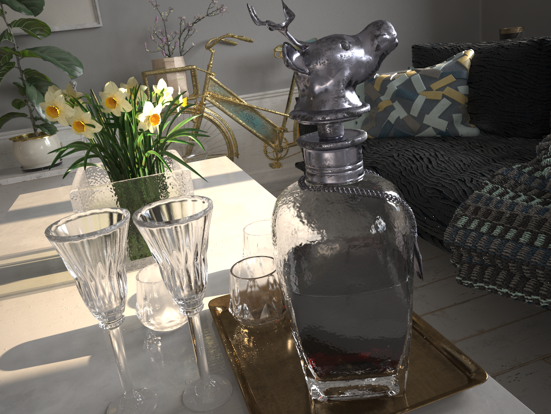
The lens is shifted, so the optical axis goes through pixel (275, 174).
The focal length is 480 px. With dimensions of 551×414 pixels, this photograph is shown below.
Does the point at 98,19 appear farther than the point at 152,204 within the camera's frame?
Yes

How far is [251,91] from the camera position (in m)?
3.04

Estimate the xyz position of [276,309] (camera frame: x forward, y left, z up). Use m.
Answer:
(0.64, 0.00, -0.18)

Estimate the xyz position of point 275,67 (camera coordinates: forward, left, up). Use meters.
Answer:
(3.06, 0.00, 0.69)

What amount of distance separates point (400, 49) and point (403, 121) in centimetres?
142

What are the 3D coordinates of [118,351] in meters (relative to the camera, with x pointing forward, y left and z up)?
(0.51, 0.17, -0.19)

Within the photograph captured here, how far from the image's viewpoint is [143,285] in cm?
65

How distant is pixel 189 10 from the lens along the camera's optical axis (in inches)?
111

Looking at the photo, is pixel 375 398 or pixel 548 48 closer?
pixel 375 398

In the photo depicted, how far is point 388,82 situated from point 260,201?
47.5 inches

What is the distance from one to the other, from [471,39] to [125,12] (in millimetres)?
2404

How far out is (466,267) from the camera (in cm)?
127

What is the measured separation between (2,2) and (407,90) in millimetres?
1886

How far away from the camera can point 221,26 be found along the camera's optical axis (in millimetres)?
2900

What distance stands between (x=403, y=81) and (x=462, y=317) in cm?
107

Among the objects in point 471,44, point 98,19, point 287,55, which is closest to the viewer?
point 287,55

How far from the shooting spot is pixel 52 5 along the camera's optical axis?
258cm

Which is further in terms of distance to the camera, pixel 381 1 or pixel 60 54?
pixel 381 1

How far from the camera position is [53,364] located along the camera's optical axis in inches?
25.1

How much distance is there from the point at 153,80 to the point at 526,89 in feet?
6.51

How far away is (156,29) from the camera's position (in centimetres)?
279

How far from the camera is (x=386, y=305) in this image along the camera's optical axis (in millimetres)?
455

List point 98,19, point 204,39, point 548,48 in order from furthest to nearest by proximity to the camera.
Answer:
point 204,39, point 98,19, point 548,48
